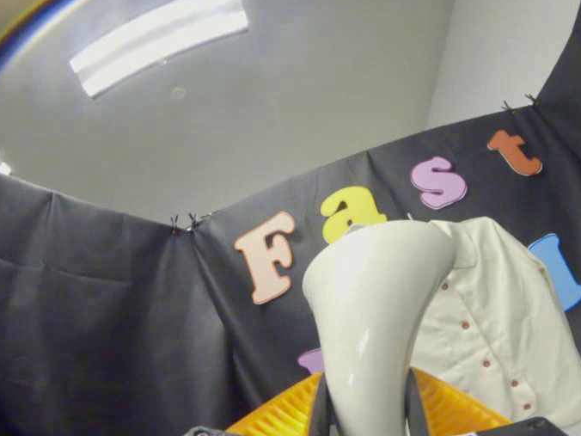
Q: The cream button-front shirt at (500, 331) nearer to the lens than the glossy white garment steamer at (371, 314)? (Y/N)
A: N
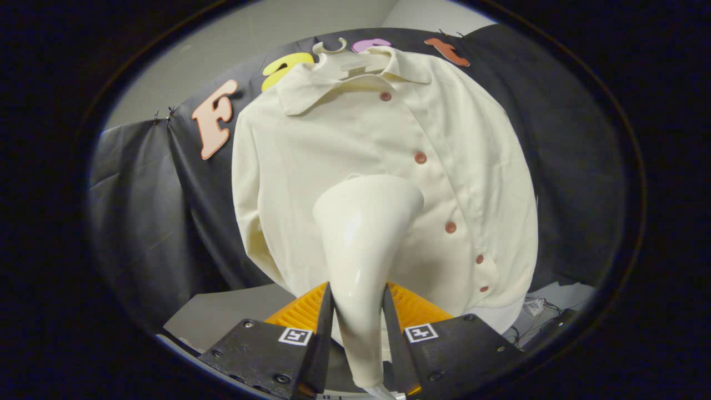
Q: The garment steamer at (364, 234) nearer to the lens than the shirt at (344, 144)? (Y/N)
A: Y
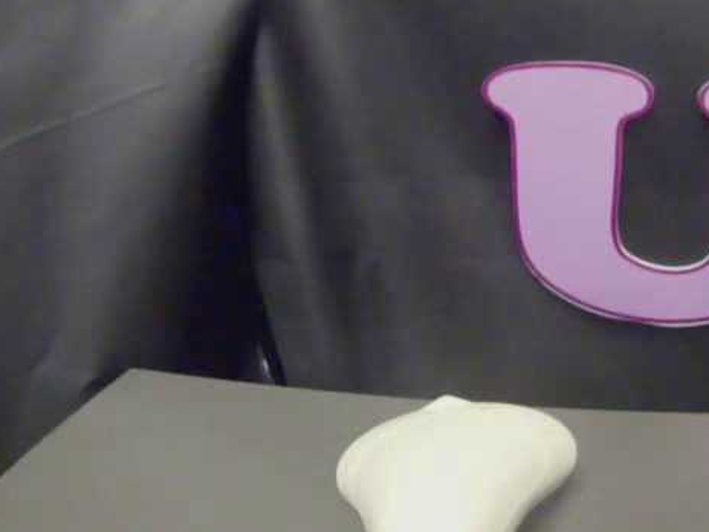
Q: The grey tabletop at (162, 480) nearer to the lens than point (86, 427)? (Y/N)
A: Y
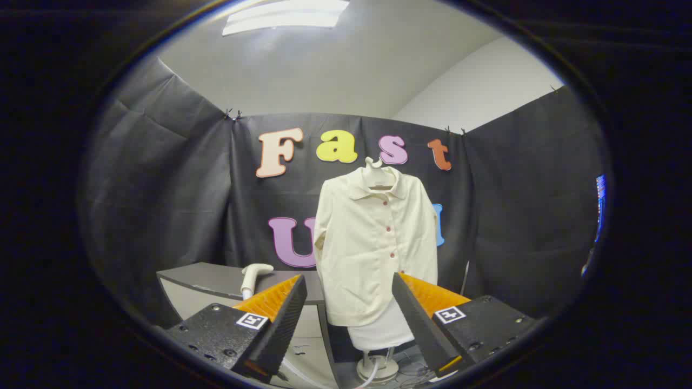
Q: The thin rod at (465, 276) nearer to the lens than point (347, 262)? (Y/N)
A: N
